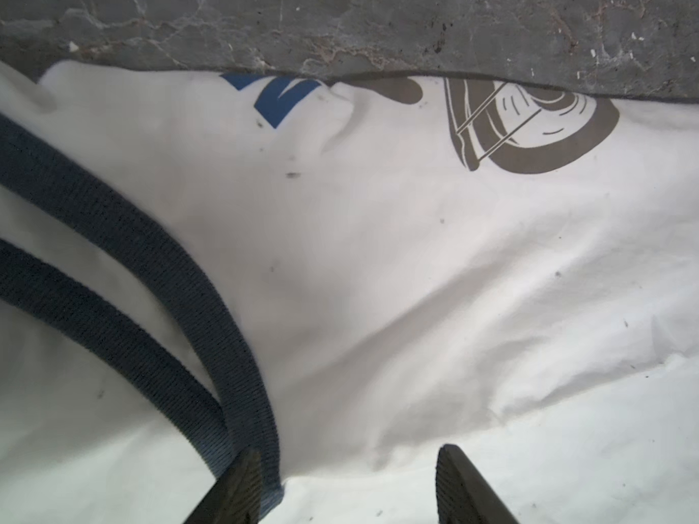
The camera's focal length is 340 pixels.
In the left-right direction, the navy strap @ (73, 192) is displaced from the claw by 0.096 m left.
Seen from the wrist camera, the navy strap @ (73, 192) sits off the gripper axis vertically, at 0.061 m up.
The gap from the gripper tips to the white cloth @ (579, 319) is around 0.140 m.
The remaining forward travel before the fingers are even with the navy strap @ (73, 192) is 0.058 m.
